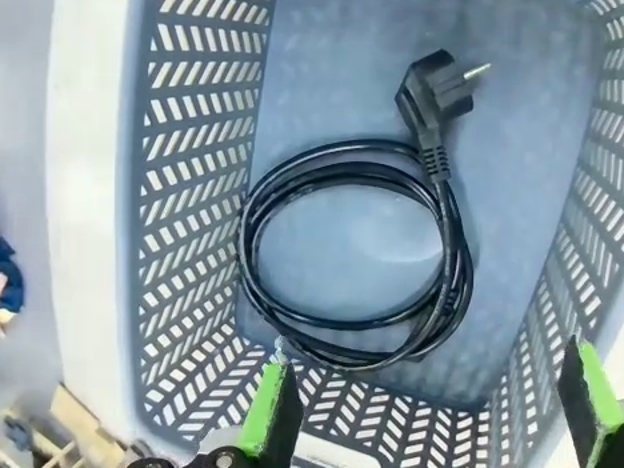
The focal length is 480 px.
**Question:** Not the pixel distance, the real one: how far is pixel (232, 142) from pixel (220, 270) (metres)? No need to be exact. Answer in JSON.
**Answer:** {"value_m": 0.1}

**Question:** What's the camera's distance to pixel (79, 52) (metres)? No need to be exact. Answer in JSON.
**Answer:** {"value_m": 1.4}

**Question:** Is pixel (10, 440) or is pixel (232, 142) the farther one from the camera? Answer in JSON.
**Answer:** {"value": "pixel (10, 440)"}

